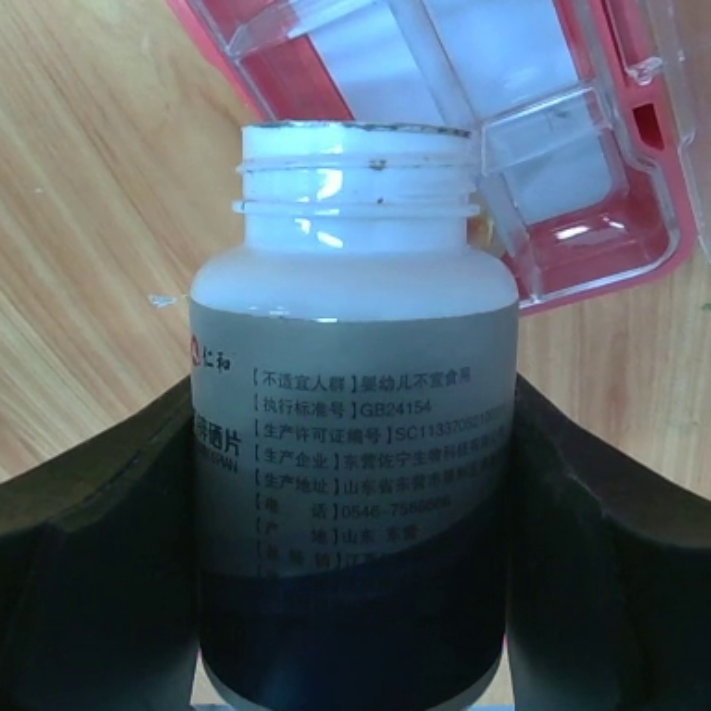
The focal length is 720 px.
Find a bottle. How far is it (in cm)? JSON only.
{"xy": [352, 334], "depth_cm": 9.0}
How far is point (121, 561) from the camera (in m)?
0.08
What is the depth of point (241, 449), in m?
0.10
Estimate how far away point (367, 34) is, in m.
0.13
